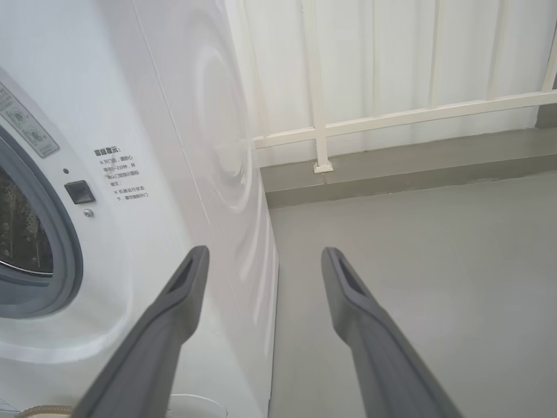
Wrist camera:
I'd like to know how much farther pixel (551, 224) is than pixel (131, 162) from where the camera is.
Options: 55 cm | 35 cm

55 cm

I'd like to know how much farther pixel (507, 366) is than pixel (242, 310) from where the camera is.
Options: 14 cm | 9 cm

9 cm

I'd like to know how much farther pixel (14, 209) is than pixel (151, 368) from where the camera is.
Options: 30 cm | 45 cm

45 cm

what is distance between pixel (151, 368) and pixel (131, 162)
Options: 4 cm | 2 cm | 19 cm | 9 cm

19 cm

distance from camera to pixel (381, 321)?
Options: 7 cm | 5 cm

7 cm

